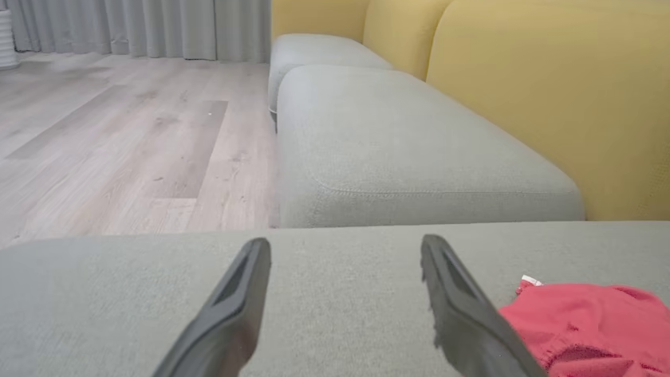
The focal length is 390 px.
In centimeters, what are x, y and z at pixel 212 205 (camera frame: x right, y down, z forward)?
(-38.8, 5.4, 124.5)

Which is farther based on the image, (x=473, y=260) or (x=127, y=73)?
(x=127, y=73)

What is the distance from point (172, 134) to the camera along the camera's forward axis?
1.794 m

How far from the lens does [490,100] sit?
1.181 m

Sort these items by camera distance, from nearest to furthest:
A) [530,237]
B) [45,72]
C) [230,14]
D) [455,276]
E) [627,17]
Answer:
[455,276] < [530,237] < [627,17] < [45,72] < [230,14]

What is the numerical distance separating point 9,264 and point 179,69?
3.080m

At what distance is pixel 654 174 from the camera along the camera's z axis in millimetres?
672

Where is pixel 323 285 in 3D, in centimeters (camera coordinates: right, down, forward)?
(-1.1, 9.1, 35.9)

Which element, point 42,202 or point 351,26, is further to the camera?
point 351,26

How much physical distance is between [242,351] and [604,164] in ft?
2.861

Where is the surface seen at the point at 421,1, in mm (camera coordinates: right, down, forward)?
(382, -825, 1752)

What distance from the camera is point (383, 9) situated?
2.317m

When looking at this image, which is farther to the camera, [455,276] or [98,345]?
[98,345]

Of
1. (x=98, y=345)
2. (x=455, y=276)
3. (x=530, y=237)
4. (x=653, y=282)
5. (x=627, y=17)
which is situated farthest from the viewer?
(x=627, y=17)

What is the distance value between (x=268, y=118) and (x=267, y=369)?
1.984 meters

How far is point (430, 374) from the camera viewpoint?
0.893 ft

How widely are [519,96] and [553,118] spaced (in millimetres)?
159

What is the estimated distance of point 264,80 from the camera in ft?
9.846

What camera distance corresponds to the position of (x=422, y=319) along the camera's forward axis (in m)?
0.321

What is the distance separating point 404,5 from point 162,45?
2.491m

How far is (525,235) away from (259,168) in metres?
1.187

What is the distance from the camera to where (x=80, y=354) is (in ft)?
0.906

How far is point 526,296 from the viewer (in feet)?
0.977
